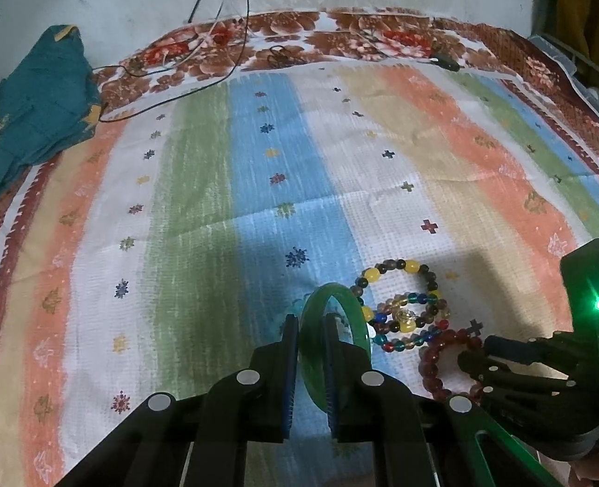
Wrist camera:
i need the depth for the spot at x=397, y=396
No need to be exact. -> Roughly 7 cm.
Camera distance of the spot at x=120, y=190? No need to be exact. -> Roughly 35 cm.
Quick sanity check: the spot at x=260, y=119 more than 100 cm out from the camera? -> No.
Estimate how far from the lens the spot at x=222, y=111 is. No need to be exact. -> Roughly 45 cm.
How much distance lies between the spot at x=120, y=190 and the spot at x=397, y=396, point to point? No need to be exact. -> Roughly 42 cm.
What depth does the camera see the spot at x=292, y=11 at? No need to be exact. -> Roughly 64 cm.
